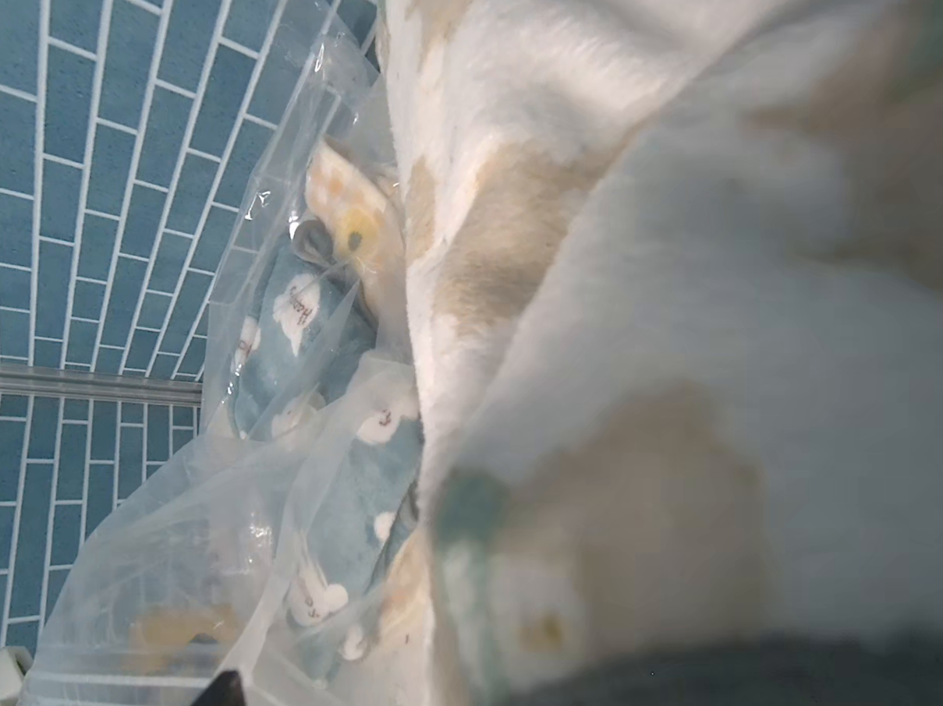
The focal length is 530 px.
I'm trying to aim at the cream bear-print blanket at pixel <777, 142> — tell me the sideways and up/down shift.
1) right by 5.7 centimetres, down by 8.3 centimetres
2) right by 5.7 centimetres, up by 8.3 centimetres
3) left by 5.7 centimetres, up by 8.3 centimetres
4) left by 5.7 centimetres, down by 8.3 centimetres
2
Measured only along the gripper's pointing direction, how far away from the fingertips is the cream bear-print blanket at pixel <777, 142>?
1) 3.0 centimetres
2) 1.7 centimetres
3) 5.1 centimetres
1
